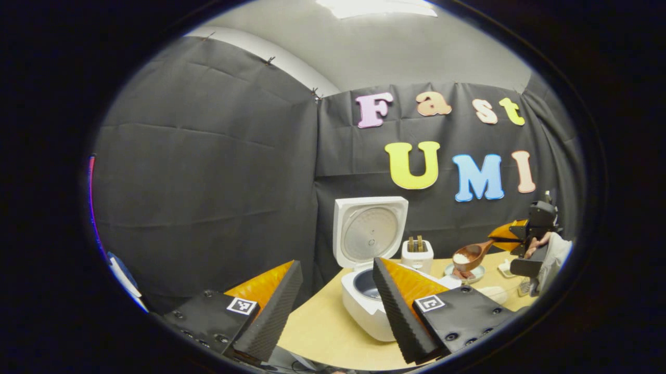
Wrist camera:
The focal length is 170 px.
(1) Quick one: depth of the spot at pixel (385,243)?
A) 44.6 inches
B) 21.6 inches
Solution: B) 21.6 inches
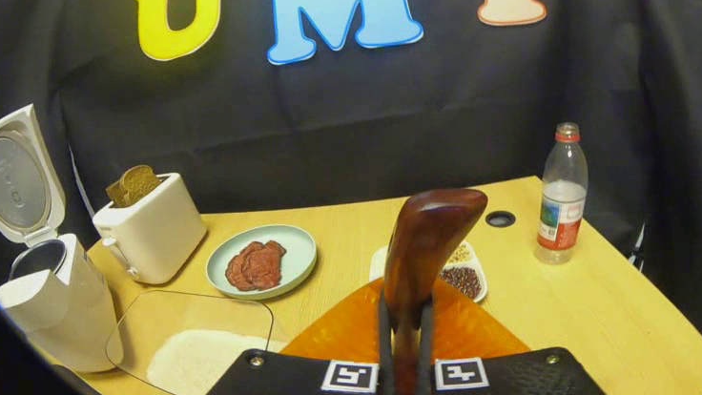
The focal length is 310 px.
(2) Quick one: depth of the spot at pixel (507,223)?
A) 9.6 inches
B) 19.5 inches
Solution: B) 19.5 inches
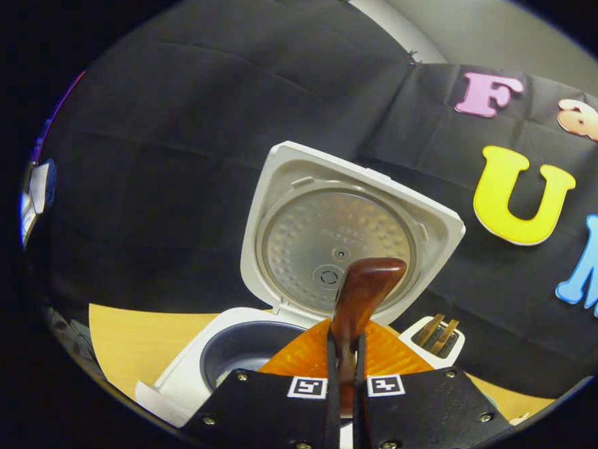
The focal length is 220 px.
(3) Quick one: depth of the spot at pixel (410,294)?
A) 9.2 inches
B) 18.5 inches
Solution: A) 9.2 inches
